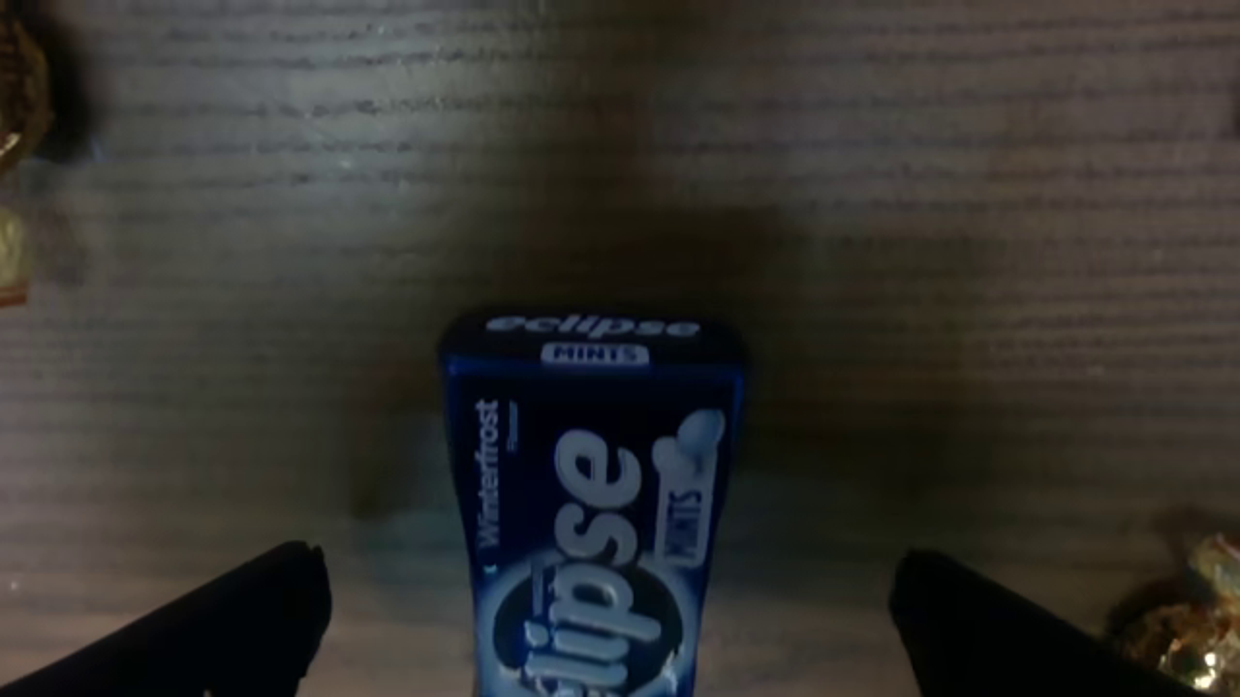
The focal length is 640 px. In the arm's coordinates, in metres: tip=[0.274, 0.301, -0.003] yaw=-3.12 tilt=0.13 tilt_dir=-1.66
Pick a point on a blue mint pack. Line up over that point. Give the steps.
Blue mint pack: pixel (589, 514)
Where the gripper would land: (618, 549)
Gap right in the image ≈ -0.004 m
Gap up in the image ≈ 0.016 m
Image right, in the arm's axes = (cos(yaw), sin(yaw)) = (cos(-3.12), sin(-3.12)) = (-1.000, -0.022)
Image up, in the arm's axes = (-sin(yaw), cos(yaw)) = (0.022, -1.000)
Move = gap right × image right + gap up × image up = -0.004 × (-1.000, -0.022) + 0.016 × (0.022, -1.000) = (0.004, -0.016) m
New position = tip + move = (0.274, 0.301) + (0.004, -0.016) = (0.278, 0.285) m
Length of the move = √(0.004² + (-0.016)²) = 0.016 m
Lined up before moving (within 0.02 m)? 0.016 < 0.02, so yes
